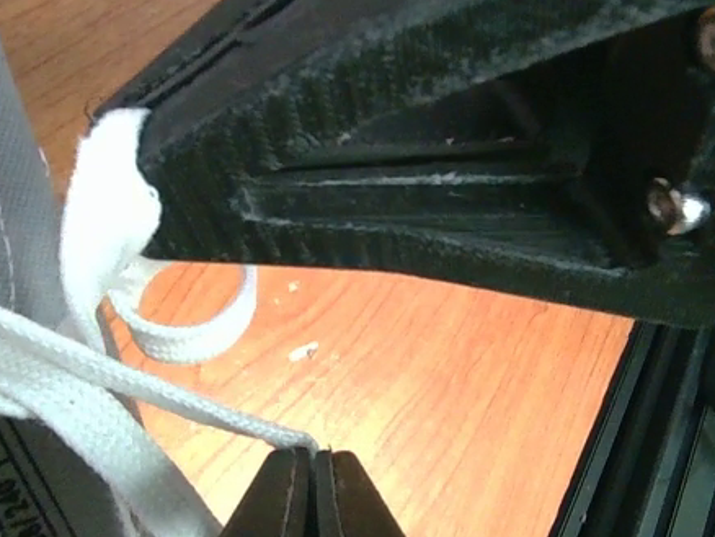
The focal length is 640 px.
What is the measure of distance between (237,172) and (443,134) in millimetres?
32

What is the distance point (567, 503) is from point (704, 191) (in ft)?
0.691

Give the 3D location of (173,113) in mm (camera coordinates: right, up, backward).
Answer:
(-19, 16, -66)

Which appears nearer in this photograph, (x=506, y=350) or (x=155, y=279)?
(x=155, y=279)

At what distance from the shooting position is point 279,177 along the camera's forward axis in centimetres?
7.6

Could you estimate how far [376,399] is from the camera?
203mm

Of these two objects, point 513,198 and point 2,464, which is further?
point 2,464

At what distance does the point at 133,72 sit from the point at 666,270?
0.151 metres

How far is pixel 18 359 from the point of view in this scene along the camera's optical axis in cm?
7.5

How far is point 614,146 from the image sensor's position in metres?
0.077

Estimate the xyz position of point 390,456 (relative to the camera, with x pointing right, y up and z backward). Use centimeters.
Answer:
(1.0, -5.9, -20.1)

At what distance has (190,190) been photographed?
0.069m

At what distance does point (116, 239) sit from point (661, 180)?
0.195 ft

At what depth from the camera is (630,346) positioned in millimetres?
291

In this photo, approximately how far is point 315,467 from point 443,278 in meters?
0.031

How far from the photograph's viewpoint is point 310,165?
0.258 ft

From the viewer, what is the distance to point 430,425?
213 millimetres

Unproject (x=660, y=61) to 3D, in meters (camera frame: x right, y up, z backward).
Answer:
(0.029, 0.020, -0.063)

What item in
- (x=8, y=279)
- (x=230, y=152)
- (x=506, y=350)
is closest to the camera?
(x=230, y=152)

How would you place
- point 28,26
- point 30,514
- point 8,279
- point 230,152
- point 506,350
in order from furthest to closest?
point 506,350
point 28,26
point 30,514
point 8,279
point 230,152

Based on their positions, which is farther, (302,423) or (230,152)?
(302,423)

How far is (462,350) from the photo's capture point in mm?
230

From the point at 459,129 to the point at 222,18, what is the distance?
3.6 centimetres
